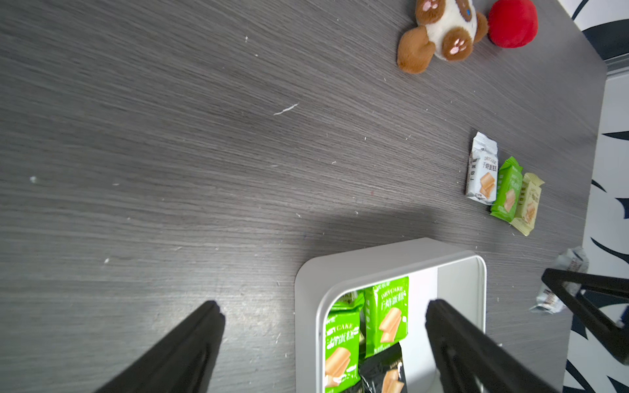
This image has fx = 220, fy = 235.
[request] Tell me how far the end effector's fingertips are from the red plush apple. Give it in centimeters.
[reply] 39.8 cm
[request] Hey, is the brown-and-white plush toy within 49 cm of your fingertips right now? (yes/no)
[reply] Yes
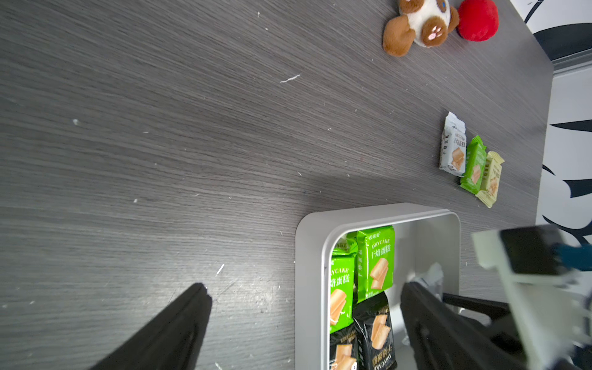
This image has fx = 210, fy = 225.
[request] Tell me how far the end effector's fingertips are from the brown-and-white plush toy. Give it in centimeters.
[reply] 30.7 cm
[request] Hey, is the red plush apple within 100 cm of your fingertips right now? (yes/no)
[reply] Yes
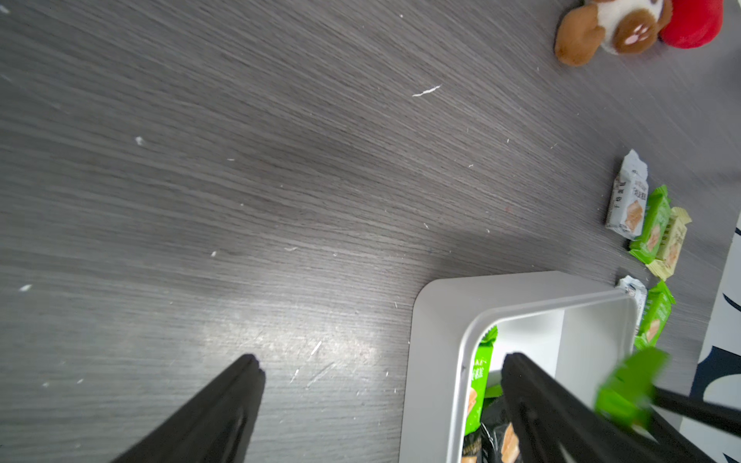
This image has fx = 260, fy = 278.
[request] Tell me how far the end effector's fingertips are from the green cookie packet @ (479, 375). Give it in centimeters.
[reply] 12.4 cm
